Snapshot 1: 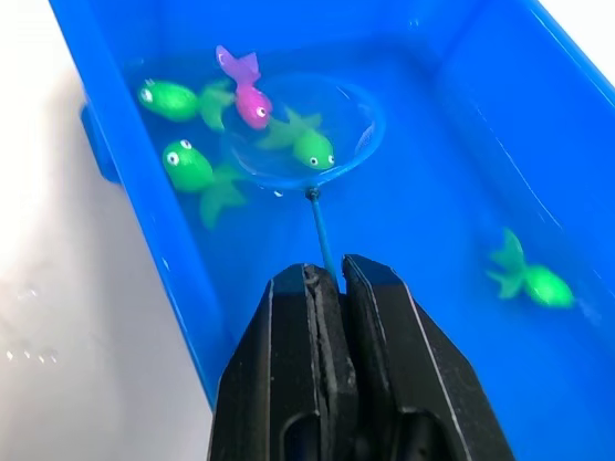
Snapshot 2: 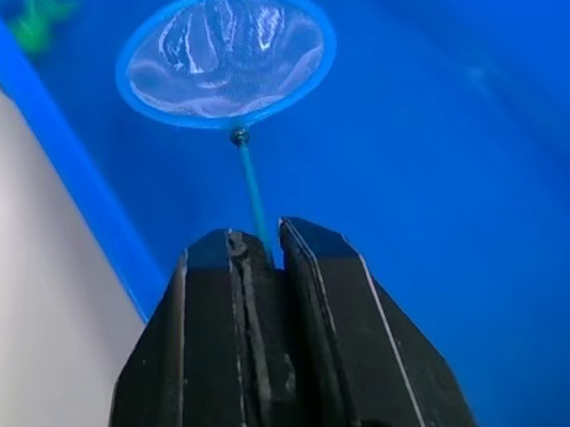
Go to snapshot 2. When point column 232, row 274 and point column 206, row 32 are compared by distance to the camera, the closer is point column 232, row 274.
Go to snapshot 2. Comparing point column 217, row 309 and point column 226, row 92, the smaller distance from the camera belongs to point column 217, row 309.
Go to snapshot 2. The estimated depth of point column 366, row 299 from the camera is 68 mm.
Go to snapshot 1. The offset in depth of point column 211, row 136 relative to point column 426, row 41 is -60 mm.
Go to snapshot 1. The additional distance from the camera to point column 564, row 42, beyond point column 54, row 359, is 46 mm.
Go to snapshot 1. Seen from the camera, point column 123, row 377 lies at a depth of 152 mm.
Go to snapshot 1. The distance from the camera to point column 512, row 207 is 219 mm.
